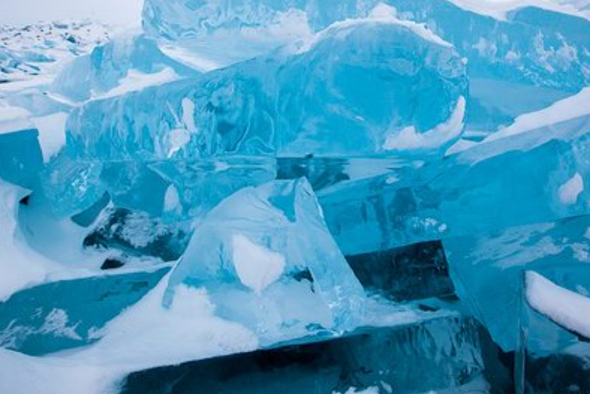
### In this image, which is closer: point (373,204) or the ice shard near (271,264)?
I'd say the ice shard near (271,264).

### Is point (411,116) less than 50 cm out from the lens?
No.

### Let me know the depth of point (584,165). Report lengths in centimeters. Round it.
About 115 cm.

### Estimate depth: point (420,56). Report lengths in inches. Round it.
Its depth is about 41 in.

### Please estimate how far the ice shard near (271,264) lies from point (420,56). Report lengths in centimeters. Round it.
I'd say 62 cm.

